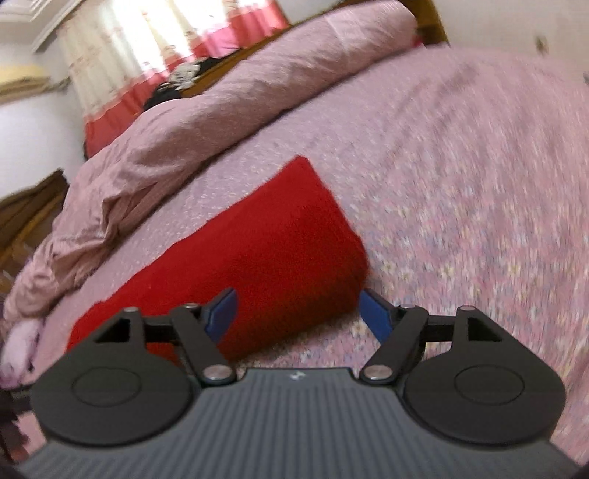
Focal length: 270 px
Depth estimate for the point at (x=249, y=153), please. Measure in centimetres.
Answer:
55.3 cm or so.
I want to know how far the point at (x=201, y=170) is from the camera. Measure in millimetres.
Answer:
The point at (x=201, y=170) sits about 660 mm away.
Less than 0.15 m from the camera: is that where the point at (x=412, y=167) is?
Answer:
nope
